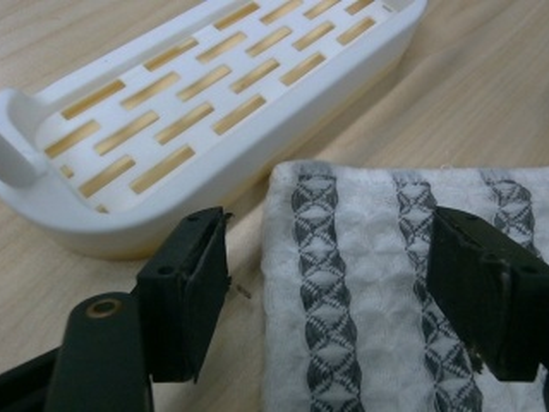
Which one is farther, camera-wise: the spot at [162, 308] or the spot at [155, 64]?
spot at [155, 64]
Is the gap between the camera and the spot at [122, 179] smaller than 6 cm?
no
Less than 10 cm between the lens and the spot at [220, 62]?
no
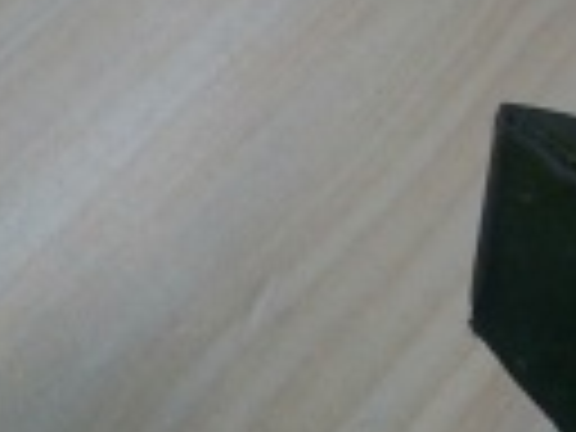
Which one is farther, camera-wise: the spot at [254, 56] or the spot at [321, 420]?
spot at [254, 56]
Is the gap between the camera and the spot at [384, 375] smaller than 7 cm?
no
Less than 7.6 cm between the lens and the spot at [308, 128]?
no
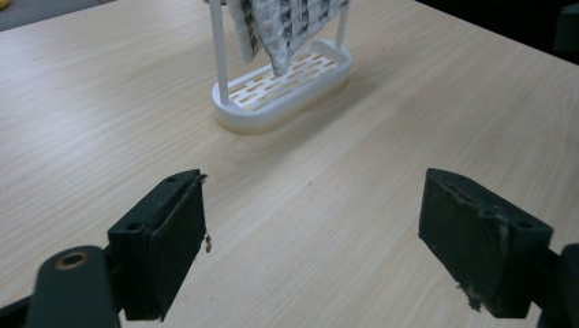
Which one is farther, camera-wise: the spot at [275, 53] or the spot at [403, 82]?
spot at [403, 82]
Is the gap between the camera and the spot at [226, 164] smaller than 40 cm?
yes
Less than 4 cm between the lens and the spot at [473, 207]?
no
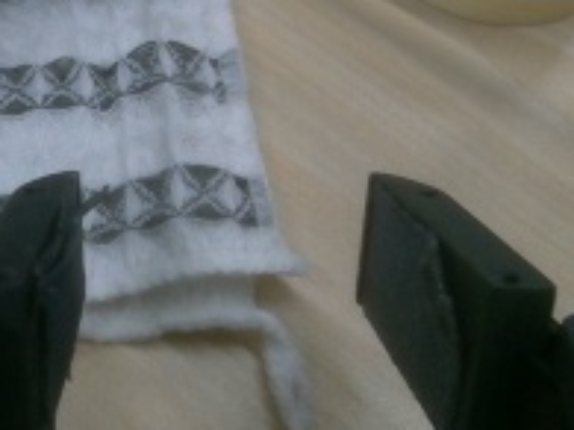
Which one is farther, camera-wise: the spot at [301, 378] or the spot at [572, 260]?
spot at [572, 260]
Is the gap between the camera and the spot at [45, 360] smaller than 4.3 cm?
no
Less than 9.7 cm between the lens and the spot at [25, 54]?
no
